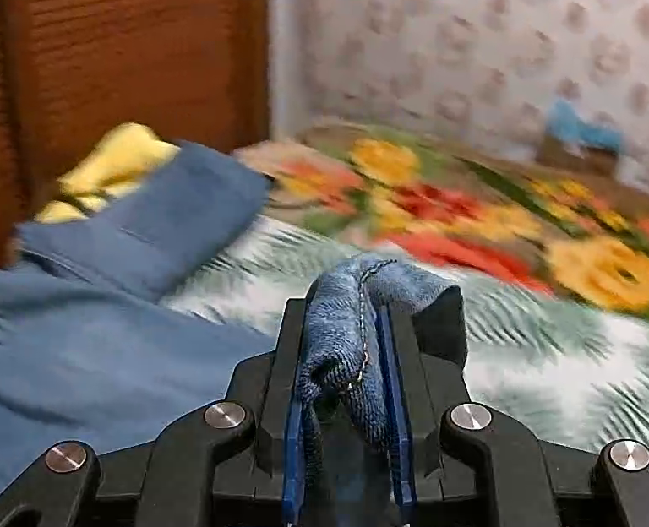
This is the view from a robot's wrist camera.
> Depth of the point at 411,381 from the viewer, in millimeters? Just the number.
88
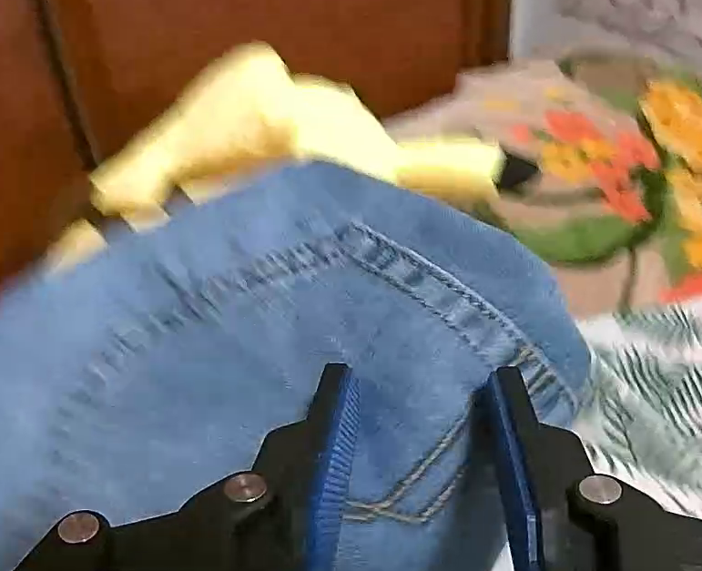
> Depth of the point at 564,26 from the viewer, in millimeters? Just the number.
1731
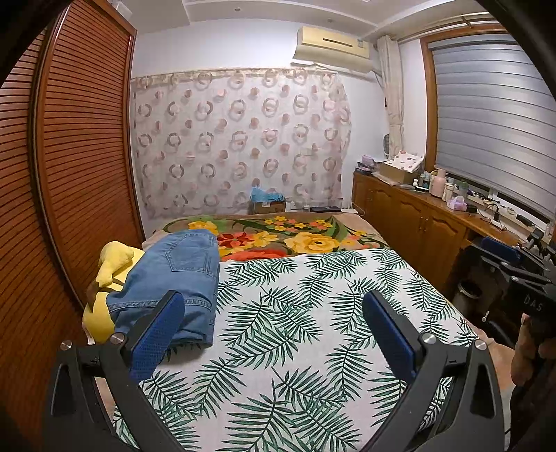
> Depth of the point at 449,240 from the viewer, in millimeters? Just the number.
1099
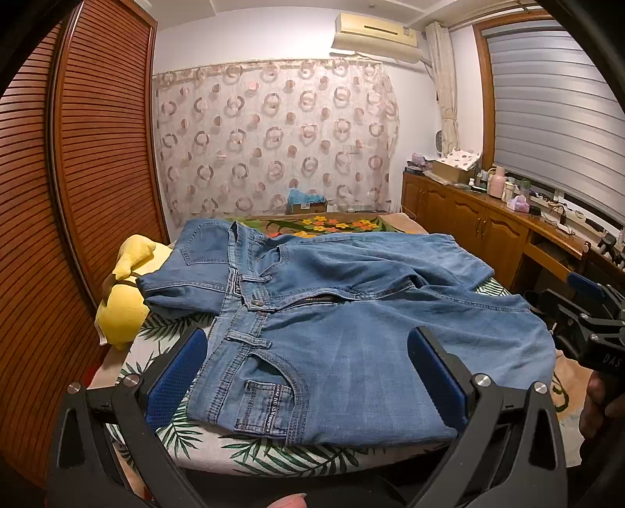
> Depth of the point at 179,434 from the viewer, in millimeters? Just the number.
170
